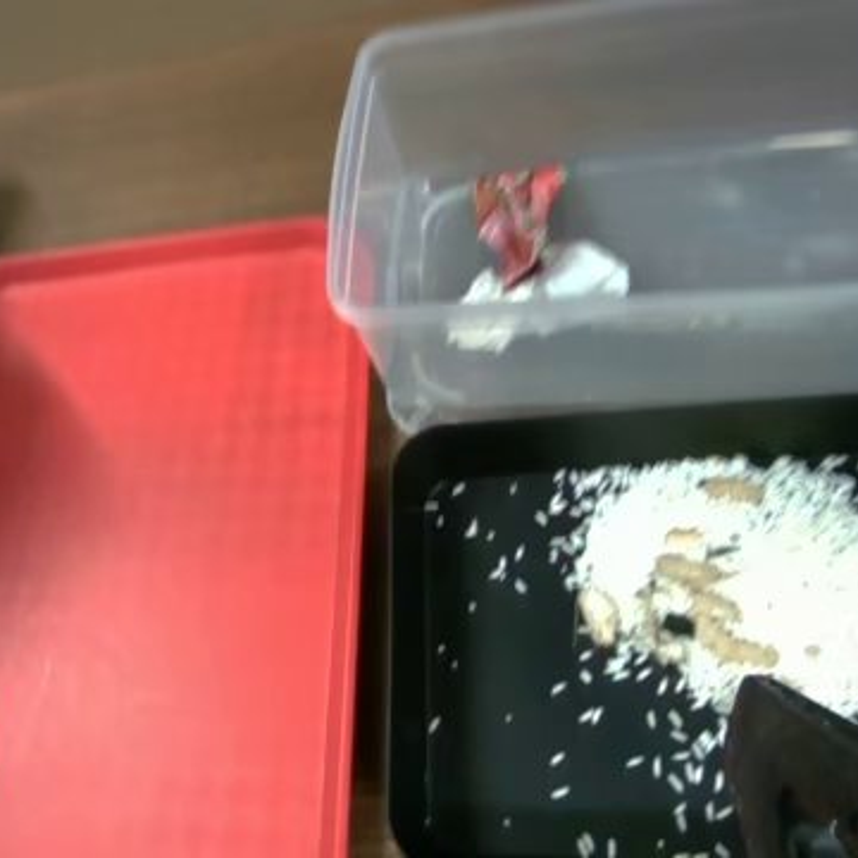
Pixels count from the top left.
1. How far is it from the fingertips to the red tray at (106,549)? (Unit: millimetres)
approximately 340 millimetres
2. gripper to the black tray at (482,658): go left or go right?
right
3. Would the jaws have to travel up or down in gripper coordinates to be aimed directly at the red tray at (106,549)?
down
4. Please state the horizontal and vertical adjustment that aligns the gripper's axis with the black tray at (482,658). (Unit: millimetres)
right by 54 millimetres; down by 162 millimetres
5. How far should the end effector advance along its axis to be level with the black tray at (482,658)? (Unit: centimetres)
approximately 19.4 centimetres
